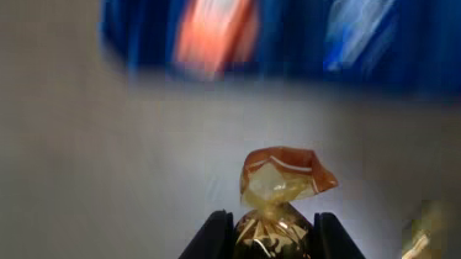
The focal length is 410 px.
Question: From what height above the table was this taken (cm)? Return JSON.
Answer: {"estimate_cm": 29.3}

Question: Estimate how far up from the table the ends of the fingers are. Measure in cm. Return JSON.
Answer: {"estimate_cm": 19.2}

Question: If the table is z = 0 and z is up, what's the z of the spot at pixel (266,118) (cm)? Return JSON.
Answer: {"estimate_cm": 0.0}

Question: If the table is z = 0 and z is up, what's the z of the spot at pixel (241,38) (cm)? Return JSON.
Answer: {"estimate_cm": 4.0}

